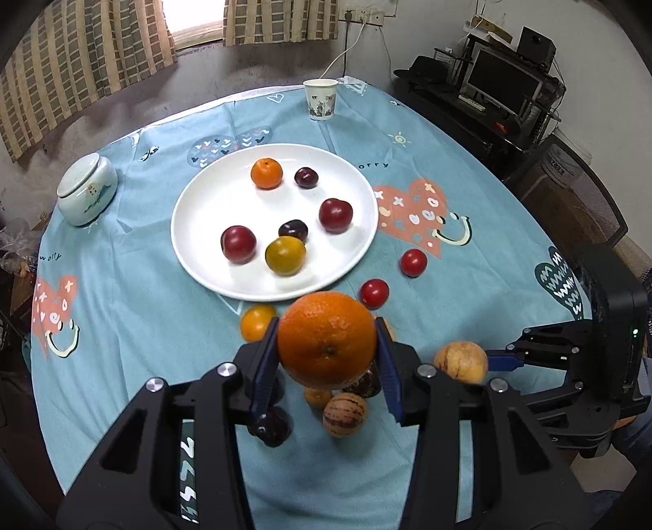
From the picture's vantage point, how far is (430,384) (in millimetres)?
70

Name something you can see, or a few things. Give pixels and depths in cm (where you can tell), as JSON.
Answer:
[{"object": "lidded ceramic jar", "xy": [87, 188]}, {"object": "white plate", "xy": [196, 245], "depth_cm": 26.8}, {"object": "yellow-green fruit", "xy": [285, 256], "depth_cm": 24.2}, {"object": "blue patterned cloth", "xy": [122, 326], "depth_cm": 21.3}, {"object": "paper cup", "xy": [321, 99], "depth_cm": 42.9}, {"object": "monitor", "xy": [501, 82], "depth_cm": 85.3}]

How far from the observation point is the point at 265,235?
294mm

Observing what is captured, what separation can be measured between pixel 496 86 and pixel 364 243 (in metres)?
1.46

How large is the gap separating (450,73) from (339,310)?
64.57 inches

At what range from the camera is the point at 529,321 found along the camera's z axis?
0.26m

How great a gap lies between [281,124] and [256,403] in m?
0.50

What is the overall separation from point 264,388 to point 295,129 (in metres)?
0.47

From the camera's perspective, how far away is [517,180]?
68.6cm

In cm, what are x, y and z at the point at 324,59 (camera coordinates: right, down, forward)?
(-0.6, -93.3, 90.5)

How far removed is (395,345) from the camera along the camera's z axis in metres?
0.10

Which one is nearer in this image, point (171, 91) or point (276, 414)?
point (276, 414)

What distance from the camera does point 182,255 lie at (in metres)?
0.24

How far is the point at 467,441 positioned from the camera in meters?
0.18

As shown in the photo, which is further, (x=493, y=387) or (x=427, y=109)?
(x=427, y=109)

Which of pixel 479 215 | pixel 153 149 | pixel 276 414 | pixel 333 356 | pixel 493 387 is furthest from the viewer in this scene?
pixel 153 149

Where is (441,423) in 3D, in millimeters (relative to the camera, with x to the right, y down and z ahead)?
(32, 46, 53)

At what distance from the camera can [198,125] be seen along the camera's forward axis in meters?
0.44
